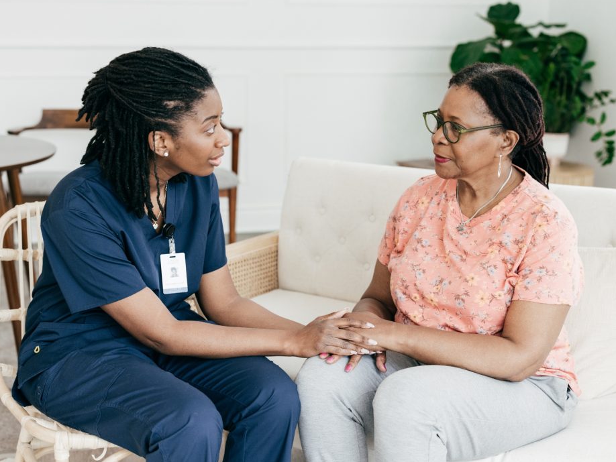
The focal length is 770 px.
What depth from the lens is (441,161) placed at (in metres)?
1.59

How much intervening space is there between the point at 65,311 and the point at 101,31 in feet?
9.38

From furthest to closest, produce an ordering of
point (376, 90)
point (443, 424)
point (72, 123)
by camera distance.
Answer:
point (376, 90)
point (72, 123)
point (443, 424)

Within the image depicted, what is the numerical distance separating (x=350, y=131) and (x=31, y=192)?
194 cm

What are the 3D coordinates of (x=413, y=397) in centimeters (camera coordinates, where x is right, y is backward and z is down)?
(20, -144, 31)

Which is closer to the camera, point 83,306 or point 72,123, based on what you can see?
point 83,306

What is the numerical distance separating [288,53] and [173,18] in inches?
26.1

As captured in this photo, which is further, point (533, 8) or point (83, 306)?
point (533, 8)

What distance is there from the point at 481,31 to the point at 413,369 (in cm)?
348

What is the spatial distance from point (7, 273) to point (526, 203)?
6.14 ft

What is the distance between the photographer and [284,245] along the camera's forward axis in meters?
2.32

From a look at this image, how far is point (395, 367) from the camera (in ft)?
5.42

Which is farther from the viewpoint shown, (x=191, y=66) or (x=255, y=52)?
(x=255, y=52)

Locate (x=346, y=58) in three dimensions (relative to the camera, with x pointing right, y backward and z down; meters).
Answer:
(0.22, -4.41, -0.99)

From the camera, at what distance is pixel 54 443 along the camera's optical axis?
146 cm

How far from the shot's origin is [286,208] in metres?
2.32

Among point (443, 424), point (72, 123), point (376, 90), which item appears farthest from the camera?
point (376, 90)

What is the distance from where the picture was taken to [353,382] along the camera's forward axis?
157 cm

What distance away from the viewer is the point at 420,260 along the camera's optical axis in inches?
65.2

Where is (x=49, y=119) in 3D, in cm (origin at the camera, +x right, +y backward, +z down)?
(-127, -378, -55)

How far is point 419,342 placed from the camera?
5.06 feet

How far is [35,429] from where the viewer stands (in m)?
1.49

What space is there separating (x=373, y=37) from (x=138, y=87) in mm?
3116
